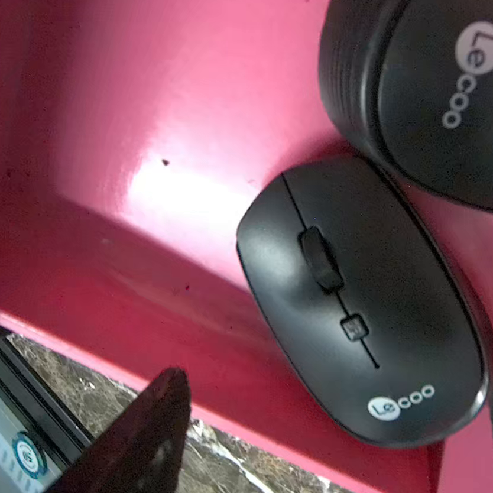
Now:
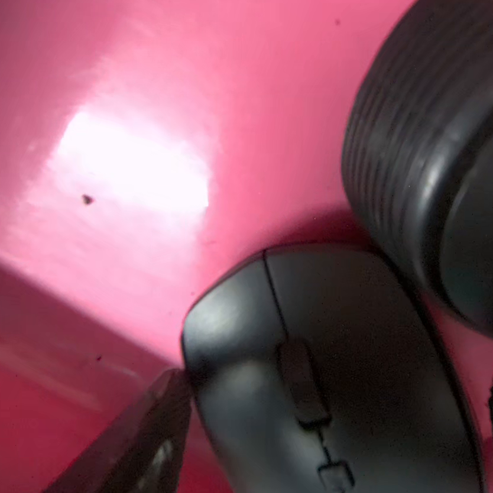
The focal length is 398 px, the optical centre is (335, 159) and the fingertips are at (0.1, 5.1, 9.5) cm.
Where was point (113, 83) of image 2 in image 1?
[172, 76]
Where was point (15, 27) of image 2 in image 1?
[110, 51]
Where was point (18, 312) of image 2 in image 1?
[132, 257]
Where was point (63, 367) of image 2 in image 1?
[167, 293]
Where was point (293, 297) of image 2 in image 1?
[305, 198]
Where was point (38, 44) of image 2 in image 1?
[124, 59]
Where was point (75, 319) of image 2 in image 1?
[169, 257]
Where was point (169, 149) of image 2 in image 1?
[213, 115]
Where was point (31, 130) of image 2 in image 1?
[125, 121]
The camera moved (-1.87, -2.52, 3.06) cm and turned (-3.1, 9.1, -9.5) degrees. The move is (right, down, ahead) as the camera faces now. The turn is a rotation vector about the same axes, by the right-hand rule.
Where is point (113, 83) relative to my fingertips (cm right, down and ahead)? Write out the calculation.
In image 1: (172, 76)
Lens distortion: small
Corrected for the turn = (172, 76) rotated by (3.1, -9.1, 9.5) degrees = (109, 12)
Parallax in y = 12 - 83 = -71 px
Pixels from centre = 12 - 159 = -147 px
Depth = (focal length * move down - pixels from centre * move ahead) / parallax = (398 * (-2.52) - (-147) * 3.06) / (-71) = (-1002.96 - (-449.82)) / (-71) = -553.14 / (-71) = 7.8 cm
Right of the camera = (x - centre x) * depth / focal length = (113 - 335) * 7.8 / 398 = -4.4 cm
Down from the camera = (y - centre y) * depth / focal length = (83 - 159) * 7.8 / 398 = -1.5 cm
Offset = (right, down, depth) - fingertips = (-4.4, -1.5, 7.8) - (0.1, 5.1, 9.5) = (-4.5, -6.6, -1.7) cm
Would the fingertips close on that exact spot? no
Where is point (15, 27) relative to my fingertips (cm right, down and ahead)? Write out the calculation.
In image 1: (110, 51)
Lens distortion: small
Corrected for the turn = (110, 51) rotated by (3.1, -9.1, 9.5) degrees = (39, -32)
Parallax in y = -32 - 27 = -59 px
Pixels from centre = -32 - 159 = -191 px
Depth = (focal length * move down - pixels from centre * move ahead) / parallax = (398 * (-2.52) - (-191) * 3.06) / (-59) = (-1002.96 - (-584.46)) / (-59) = -418.5 / (-59) = 7.1 cm
Right of the camera = (x - centre x) * depth / focal length = (15 - 335) * 7.1 / 398 = -5.7 cm
Down from the camera = (y - centre y) * depth / focal length = (27 - 159) * 7.1 / 398 = -2.4 cm
Offset = (right, down, depth) - fingertips = (-5.7, -2.4, 7.1) - (0.1, 5.1, 9.5) = (-5.8, -7.5, -2.4) cm
Would the fingertips close on that exact spot? no
